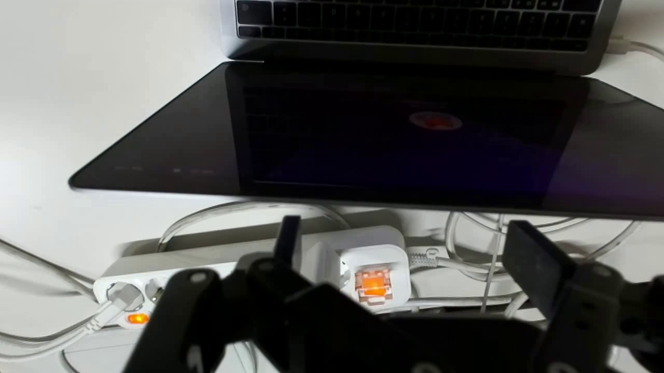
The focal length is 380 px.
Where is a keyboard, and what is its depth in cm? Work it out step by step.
Location: (540, 25)
Edge pixels: (237, 26), (593, 26)
Apparent span = 593 − 237 = 356 px
Actual span ≈ 27.5 cm
Distance from the camera = focal length × actual span ÷ apparent span = 380 × 27.5 ÷ 356 = 29.4 cm
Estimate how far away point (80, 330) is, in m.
0.386
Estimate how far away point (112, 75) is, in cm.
32.8
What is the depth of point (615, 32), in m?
0.301
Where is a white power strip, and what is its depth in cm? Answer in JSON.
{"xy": [365, 246], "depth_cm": 34.6}
